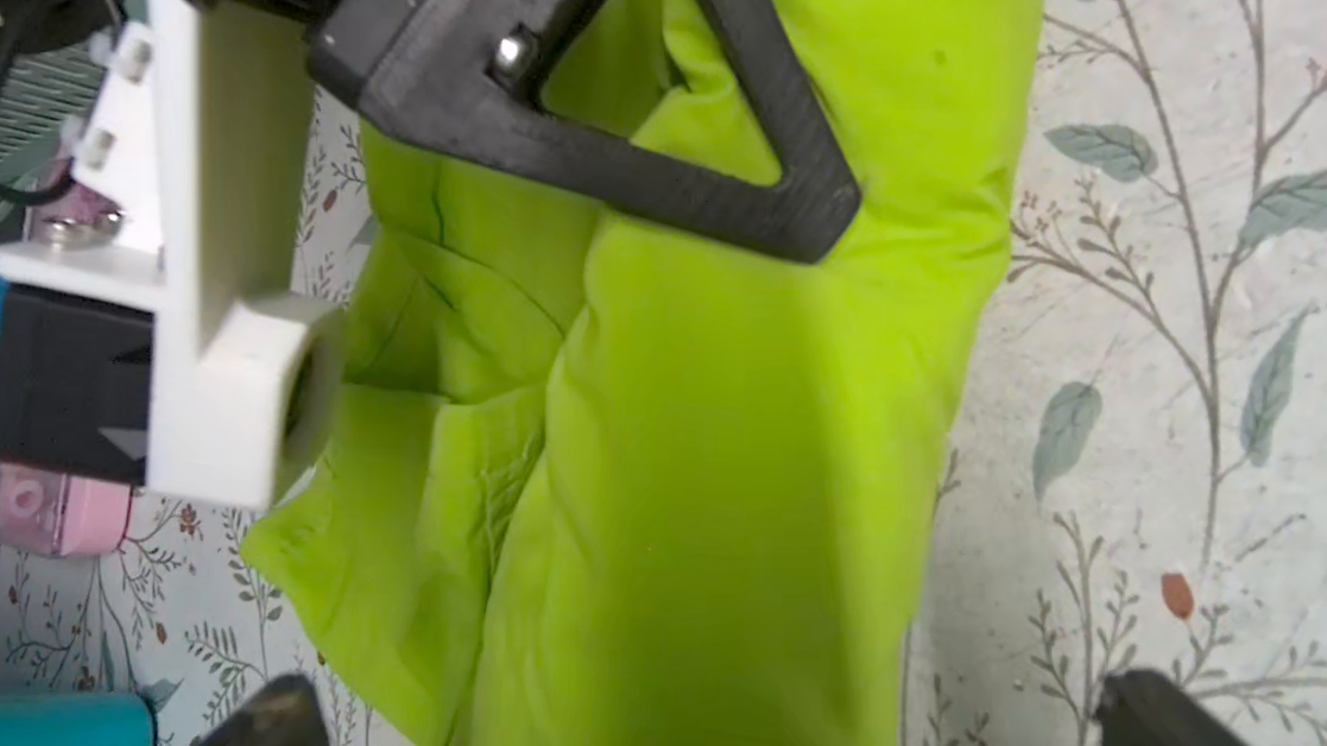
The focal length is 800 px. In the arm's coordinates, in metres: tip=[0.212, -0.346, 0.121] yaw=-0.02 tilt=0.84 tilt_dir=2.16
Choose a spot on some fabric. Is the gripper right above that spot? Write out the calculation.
Fabric: at (599, 550)
Spot straight below the gripper: (839, 635)
Gap right in the picture: about -0.036 m
Gap up in the picture: about 0.011 m
Picture right, in the arm's axes = (cos(yaw), sin(yaw)) = (cos(-0.02), sin(-0.02)) = (1.000, -0.020)
Picture up, in the arm's axes = (-sin(yaw), cos(yaw)) = (0.020, 1.000)
Move = gap right * picture right + gap up * picture up = -0.036 * (1.000, -0.020) + 0.011 * (0.020, 1.000) = (-0.036, 0.012) m
New position = tip + move = (0.212, -0.346) + (-0.036, 0.012) = (0.176, -0.334) m
Length of the move = sqrt((-0.036)^2 + 0.012^2) = 0.038 m
Lined up (within 0.02 m)? 0.038 >= 0.02, so no
